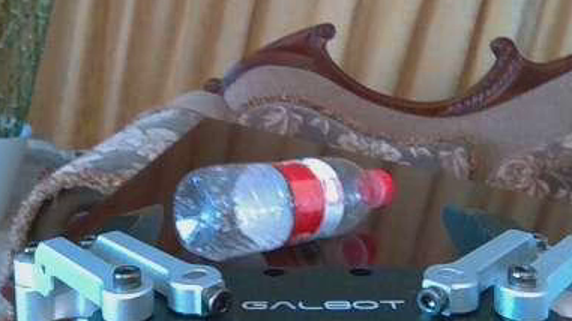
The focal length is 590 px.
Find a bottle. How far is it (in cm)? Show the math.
Pixel: (236, 210)
Edge pixels: (276, 163), (293, 244)
Span in pixels = sqrt((293 - 276)^2 + (244 - 163)^2) = 83 px
True span ≈ 5.9 cm
Distance = focal length * true span / span in pixels = 590 * 5.9 / 83 = 41.9 cm
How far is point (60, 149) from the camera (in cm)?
259.0
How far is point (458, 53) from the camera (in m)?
2.34
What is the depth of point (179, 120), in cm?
150.3
